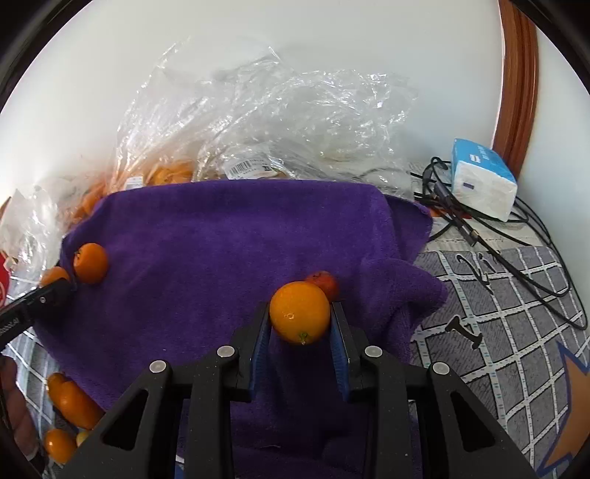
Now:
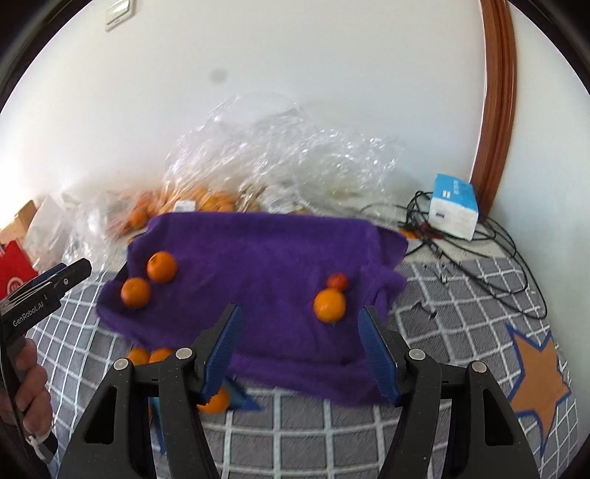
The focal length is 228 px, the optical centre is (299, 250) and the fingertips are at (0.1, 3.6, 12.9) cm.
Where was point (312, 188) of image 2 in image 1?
[290, 147]
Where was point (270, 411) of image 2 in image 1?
out of view
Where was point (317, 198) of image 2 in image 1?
[297, 158]
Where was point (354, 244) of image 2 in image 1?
[351, 222]
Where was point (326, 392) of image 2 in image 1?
out of view
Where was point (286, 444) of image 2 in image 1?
out of view
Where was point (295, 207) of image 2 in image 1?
[266, 172]
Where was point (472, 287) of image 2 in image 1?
[518, 289]
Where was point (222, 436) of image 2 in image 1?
out of view
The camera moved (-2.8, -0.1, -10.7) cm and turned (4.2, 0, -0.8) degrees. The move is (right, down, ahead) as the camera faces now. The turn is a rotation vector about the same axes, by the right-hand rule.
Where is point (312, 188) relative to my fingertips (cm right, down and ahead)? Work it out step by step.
Match in image 1: (290, 147)
Lens distortion: too large to triangulate
Depth by eye ≈ 35.0 cm
Right of the camera ≈ 2.0 cm
Down from the camera ≈ -9.8 cm
Offset = (right, down, depth) - fingertips = (2.0, -9.8, 35.0) - (0.1, 3.6, 12.9) = (1.9, -13.4, 22.1) cm
Between the fingers? no
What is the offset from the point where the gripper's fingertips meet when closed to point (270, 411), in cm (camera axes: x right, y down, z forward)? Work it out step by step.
Match in image 1: out of view, so can't triangulate
Depth by eye ≈ 15.9 cm
Right of the camera ≈ -2.5 cm
Down from the camera ≈ 13.8 cm
Offset = (right, down, depth) - fingertips = (-2.5, 13.8, 15.9) - (0.1, 3.6, 12.9) = (-2.6, 10.2, 3.0) cm
Between the fingers? no
